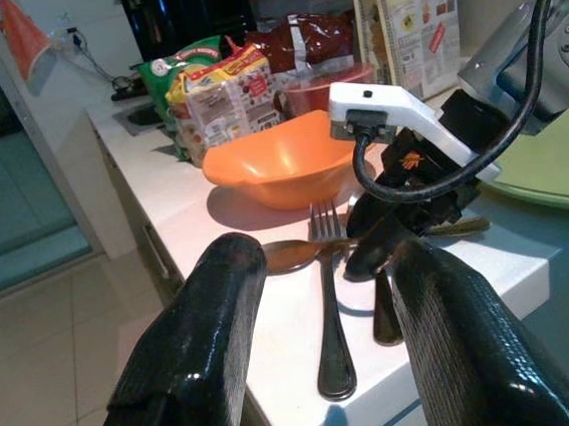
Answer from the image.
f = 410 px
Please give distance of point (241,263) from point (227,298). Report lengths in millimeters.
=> 16
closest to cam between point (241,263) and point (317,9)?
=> point (241,263)
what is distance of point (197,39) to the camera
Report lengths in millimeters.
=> 686
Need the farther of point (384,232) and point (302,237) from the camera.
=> point (302,237)
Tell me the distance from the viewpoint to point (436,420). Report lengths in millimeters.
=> 75
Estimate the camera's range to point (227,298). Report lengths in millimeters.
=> 71
